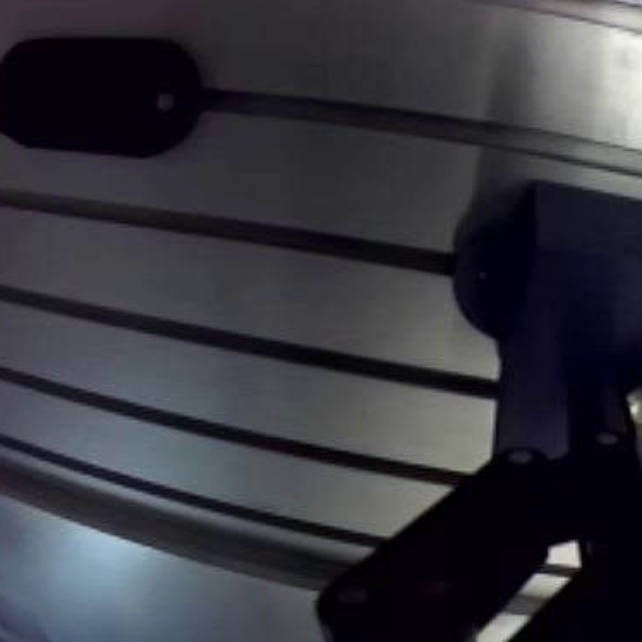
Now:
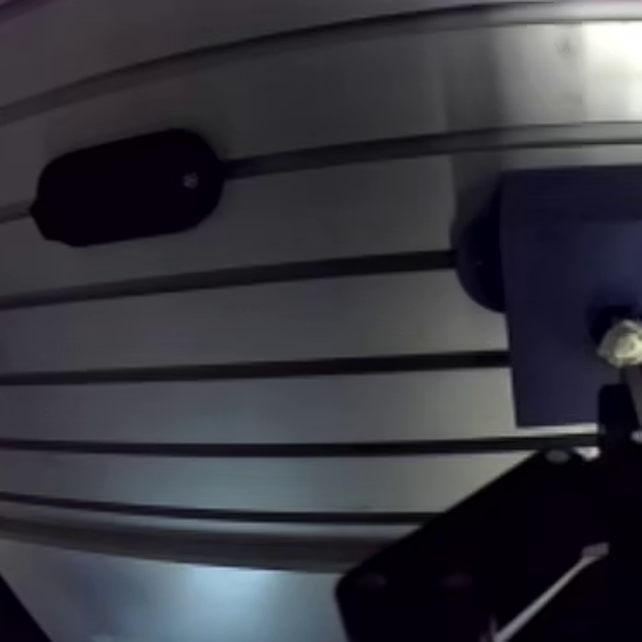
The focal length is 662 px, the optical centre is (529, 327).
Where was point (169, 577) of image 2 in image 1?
[45, 527]
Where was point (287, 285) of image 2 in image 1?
[242, 246]
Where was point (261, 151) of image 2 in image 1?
[252, 88]
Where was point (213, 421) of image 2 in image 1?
[128, 376]
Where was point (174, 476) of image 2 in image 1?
[73, 424]
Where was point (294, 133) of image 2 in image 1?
[295, 75]
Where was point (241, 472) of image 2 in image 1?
[146, 439]
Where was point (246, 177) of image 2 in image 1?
[230, 113]
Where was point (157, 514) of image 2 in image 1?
[48, 459]
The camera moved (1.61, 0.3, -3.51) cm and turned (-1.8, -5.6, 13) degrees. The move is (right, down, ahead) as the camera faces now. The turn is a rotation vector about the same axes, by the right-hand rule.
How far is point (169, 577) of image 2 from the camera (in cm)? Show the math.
Same point in image 1: (45, 527)
Lens distortion: too large to triangulate
Depth ~ 36.3 cm
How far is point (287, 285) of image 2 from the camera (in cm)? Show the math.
Same point in image 1: (242, 246)
Lens distortion: too large to triangulate
Depth ~ 28.2 cm
